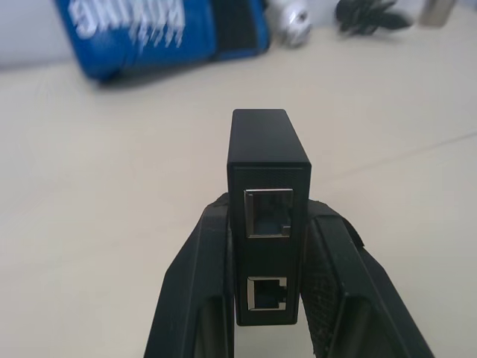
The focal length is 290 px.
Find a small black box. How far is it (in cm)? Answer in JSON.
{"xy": [269, 167], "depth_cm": 6.8}
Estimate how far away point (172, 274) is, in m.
0.062
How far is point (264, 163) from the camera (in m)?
0.068
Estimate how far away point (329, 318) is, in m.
0.063
